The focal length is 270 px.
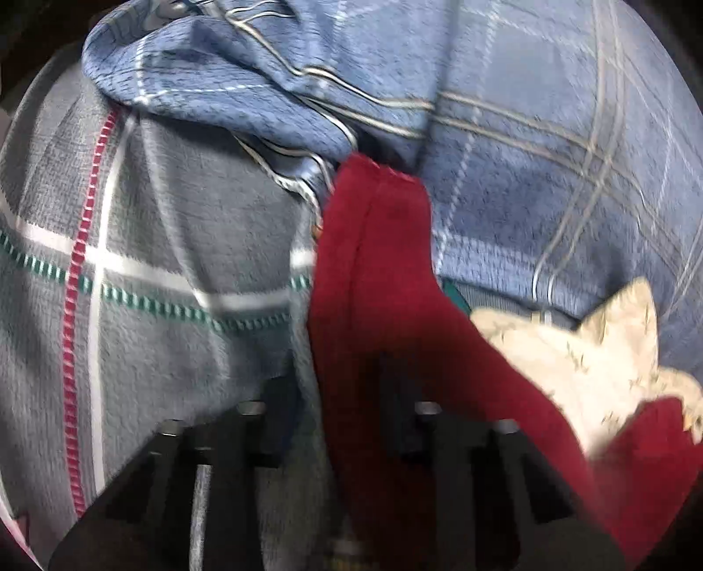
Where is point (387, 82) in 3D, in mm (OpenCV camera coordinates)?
(20, -87, 90)

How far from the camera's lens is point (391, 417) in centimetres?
7.1

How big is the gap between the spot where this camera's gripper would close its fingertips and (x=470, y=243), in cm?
10.3

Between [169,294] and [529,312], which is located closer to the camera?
[169,294]

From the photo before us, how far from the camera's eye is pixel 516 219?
130mm

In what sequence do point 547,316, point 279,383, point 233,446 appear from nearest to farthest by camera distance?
point 233,446, point 279,383, point 547,316

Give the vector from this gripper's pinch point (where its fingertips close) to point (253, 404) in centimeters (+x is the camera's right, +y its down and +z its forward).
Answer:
(-2.5, 0.0, -5.8)

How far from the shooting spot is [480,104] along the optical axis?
4.01 inches

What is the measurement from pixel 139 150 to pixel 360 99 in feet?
0.278

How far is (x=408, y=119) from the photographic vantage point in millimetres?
98

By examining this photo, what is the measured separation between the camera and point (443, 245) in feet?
0.507

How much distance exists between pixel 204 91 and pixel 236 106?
1.4 cm

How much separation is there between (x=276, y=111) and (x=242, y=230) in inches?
1.88

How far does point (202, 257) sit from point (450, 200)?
0.134 m

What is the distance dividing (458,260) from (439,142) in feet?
0.232

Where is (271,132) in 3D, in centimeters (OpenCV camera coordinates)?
(-2.5, -5.7, 8.6)

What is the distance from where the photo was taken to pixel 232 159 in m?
0.083

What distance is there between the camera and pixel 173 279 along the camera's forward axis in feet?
0.212

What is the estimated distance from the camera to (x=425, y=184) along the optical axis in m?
0.143

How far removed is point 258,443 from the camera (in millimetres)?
59

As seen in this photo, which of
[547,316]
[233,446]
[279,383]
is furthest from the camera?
[547,316]

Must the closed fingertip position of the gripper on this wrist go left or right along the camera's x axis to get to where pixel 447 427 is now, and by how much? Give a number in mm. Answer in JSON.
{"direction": "right", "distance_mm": 31}

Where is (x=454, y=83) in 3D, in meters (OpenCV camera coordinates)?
(0.059, -0.105, 0.100)

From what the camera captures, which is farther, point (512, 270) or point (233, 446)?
point (512, 270)

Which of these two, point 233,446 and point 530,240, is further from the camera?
point 530,240

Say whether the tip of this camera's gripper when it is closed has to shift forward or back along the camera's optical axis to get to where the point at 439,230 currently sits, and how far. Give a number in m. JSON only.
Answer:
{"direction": "forward", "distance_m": 0.023}
